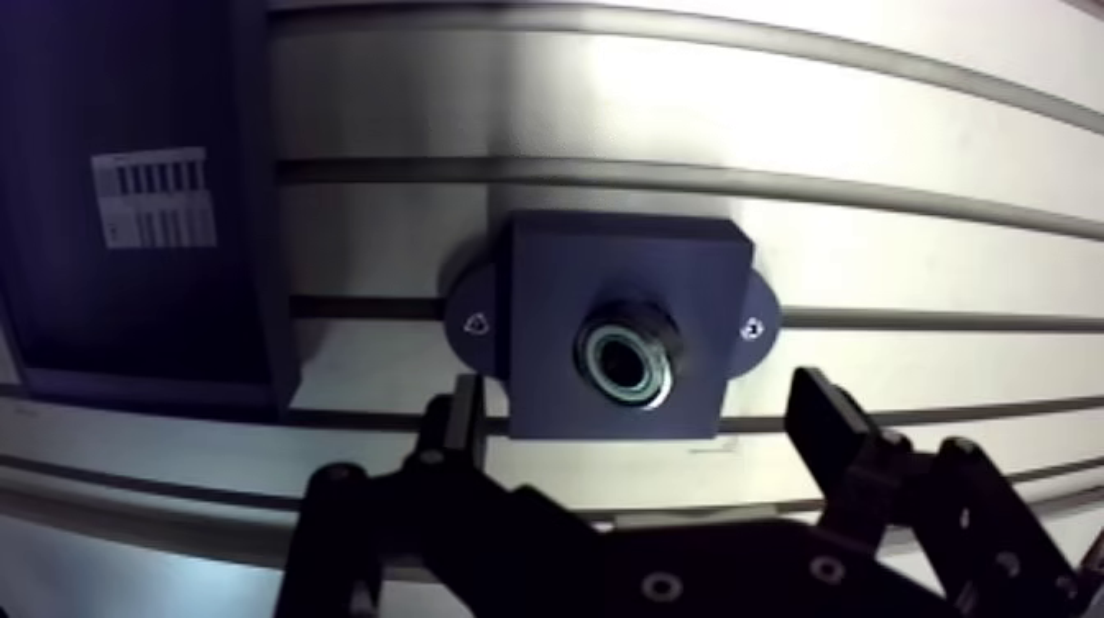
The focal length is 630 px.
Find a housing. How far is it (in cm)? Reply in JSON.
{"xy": [551, 272], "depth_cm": 18.8}
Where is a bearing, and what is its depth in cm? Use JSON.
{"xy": [628, 357], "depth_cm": 19.5}
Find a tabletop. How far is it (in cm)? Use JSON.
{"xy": [920, 214], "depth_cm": 20.7}
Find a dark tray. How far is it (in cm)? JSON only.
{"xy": [130, 313], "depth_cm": 20.9}
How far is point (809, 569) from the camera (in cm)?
8.1
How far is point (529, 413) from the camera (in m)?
0.211
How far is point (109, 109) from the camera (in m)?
0.174
